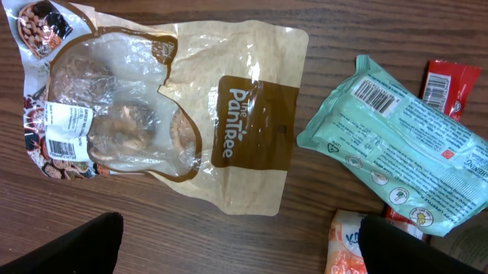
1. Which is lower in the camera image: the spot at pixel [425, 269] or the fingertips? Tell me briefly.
The spot at pixel [425, 269] is lower in the camera image.
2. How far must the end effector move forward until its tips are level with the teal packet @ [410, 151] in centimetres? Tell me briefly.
About 7.6 cm, forward only.
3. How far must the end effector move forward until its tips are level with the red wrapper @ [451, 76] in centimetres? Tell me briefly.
About 10.9 cm, forward only.
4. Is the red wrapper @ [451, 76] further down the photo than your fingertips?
No.
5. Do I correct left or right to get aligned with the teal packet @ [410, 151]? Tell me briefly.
For the teal packet @ [410, 151], it's right.
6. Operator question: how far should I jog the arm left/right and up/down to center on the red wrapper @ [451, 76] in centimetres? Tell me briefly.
Go 15.2 cm to the right and 3.7 cm up.
